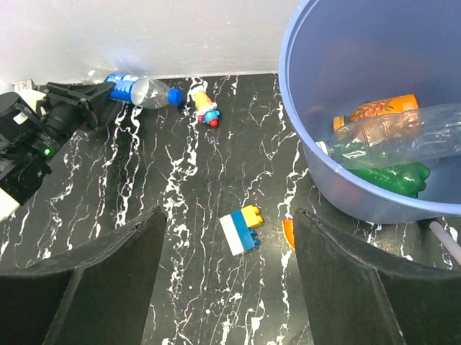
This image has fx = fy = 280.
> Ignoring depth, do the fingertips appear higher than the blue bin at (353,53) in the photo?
no
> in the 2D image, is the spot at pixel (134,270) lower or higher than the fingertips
lower
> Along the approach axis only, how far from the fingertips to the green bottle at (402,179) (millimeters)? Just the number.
162
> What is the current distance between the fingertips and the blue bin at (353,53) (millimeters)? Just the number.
300
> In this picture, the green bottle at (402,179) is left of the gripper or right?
right
